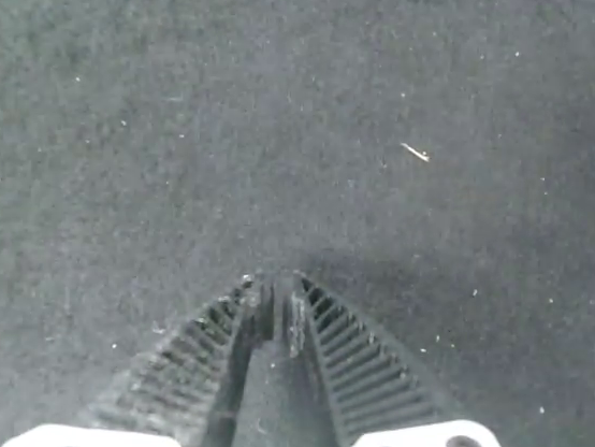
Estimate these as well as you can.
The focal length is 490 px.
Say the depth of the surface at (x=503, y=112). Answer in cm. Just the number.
13.9
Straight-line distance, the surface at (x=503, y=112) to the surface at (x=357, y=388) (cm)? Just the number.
9.2
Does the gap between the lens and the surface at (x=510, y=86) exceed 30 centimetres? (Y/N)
N
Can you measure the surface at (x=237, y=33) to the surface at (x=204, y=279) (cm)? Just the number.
7.1
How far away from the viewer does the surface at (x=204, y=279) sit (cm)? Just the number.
13.7
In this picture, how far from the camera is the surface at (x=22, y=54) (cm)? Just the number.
14.8
